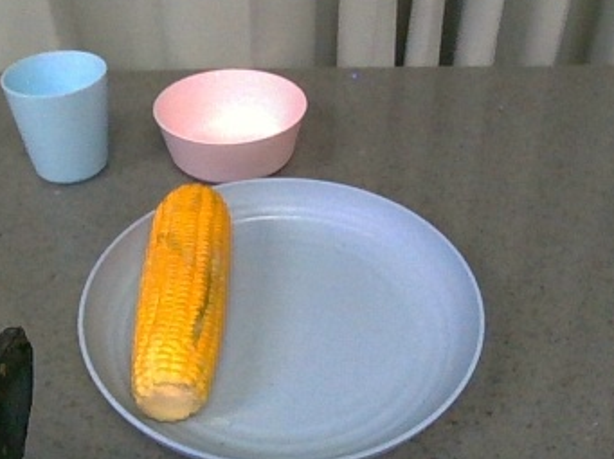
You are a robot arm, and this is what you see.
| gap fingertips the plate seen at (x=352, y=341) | 0.312 metres |
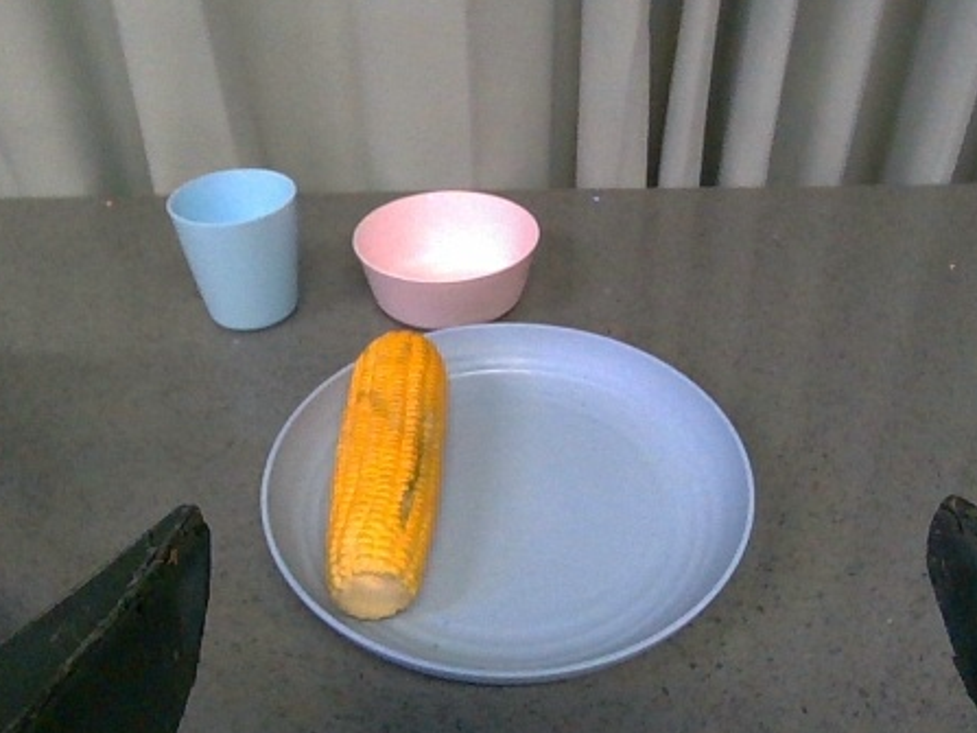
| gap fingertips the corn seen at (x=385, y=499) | 0.271 metres |
